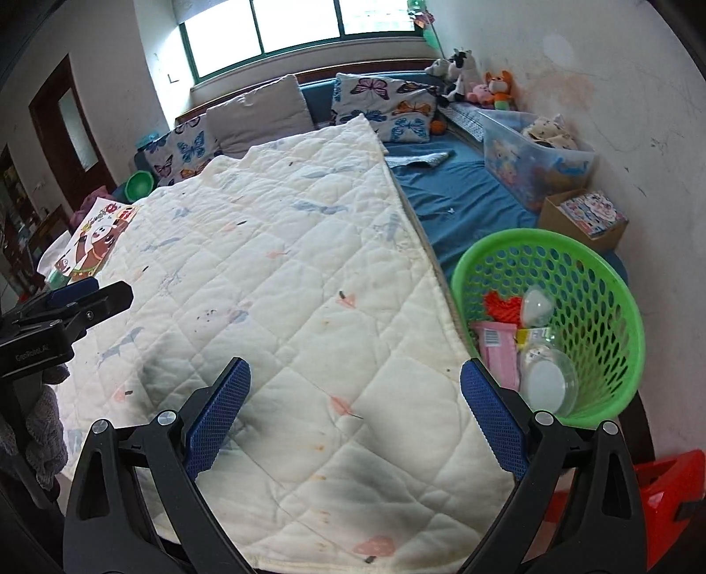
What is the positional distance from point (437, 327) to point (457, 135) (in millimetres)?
1416

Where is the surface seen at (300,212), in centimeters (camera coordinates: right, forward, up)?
(-7.2, 34.9, 9.7)

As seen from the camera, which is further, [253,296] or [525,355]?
[525,355]

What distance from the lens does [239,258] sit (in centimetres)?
30.6

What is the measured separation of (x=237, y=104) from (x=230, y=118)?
91 mm

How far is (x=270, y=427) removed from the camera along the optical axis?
0.571 feet

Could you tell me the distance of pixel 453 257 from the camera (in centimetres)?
68.9

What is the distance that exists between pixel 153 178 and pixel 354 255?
1.952m

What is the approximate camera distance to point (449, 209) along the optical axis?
2.673 feet

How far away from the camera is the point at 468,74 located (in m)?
1.064

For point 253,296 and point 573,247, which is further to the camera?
point 573,247

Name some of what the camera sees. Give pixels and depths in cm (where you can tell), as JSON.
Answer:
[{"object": "green perforated basket", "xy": [587, 282], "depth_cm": 28.9}, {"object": "green bowl", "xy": [139, 186], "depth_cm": 140.1}, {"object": "pink packet", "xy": [498, 353], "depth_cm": 31.4}, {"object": "clear plastic cup", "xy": [550, 379]}, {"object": "white quilt", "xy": [282, 282], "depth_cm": 26.9}, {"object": "cardboard box", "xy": [582, 217], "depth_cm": 59.7}]

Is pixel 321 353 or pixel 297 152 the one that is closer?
pixel 321 353

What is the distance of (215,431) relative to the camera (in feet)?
0.246

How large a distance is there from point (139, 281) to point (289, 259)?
26.0 centimetres

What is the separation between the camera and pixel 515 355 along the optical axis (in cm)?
30.8

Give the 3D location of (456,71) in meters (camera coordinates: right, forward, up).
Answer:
(0.568, 1.095, 1.190)

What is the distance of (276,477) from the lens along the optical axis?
0.148 m
